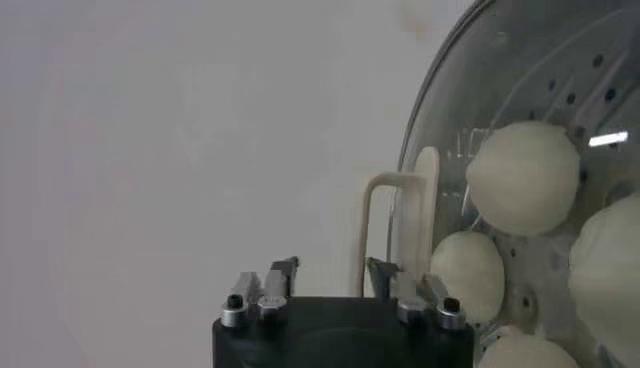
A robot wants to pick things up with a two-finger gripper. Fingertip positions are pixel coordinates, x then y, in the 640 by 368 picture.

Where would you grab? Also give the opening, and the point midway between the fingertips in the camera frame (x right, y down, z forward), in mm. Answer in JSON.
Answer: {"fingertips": [[519, 118], [529, 245]], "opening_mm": 85, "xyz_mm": [134, -3, 216]}

